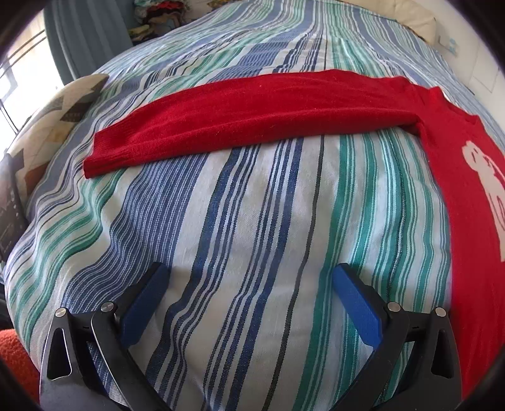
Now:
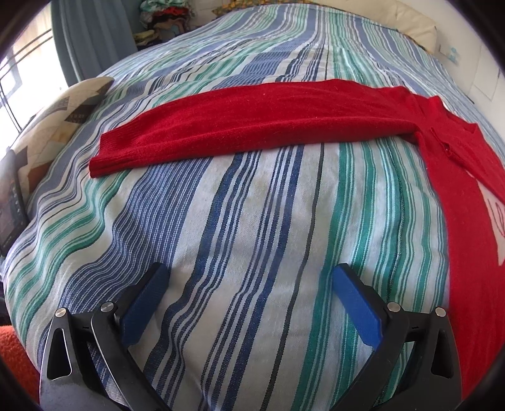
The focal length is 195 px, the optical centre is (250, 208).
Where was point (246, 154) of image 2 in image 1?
[243, 150]
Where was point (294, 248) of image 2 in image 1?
[294, 248]
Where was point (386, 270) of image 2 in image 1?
[386, 269]
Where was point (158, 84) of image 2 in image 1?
[153, 79]
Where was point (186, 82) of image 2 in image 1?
[182, 76]
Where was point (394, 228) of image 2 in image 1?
[395, 225]
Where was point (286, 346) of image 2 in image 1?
[287, 346]
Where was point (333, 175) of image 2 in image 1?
[333, 171]
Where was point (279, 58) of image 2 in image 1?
[277, 48]
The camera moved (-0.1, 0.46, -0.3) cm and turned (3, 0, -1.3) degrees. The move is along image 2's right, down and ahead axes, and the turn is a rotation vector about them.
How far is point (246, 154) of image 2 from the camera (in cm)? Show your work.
Match in image 1: (243, 150)
Lens distortion: small
With the camera's turn undone = (243, 150) rotated by (-3, 0, 1.3) degrees = (244, 161)
Disparity in y = 161 - 154 = 7 px, too small to triangulate
Depth ≈ 13.2 cm
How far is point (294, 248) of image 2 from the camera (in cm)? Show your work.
Match in image 1: (294, 248)
Lens distortion: small
With the camera's turn undone = (294, 248) rotated by (-3, 0, 1.3) degrees = (293, 260)
Disparity in y = 260 - 248 = 12 px
Pixels from centre = 260 - 208 = 52 px
Depth = (focal length · move down - pixels from centre · move ahead) / disparity = (195 · 0.46 - 52 · (-0.3)) / 12 = (89.7 - (-15.6)) / 12 = 105.3 / 12 = 8.8 cm
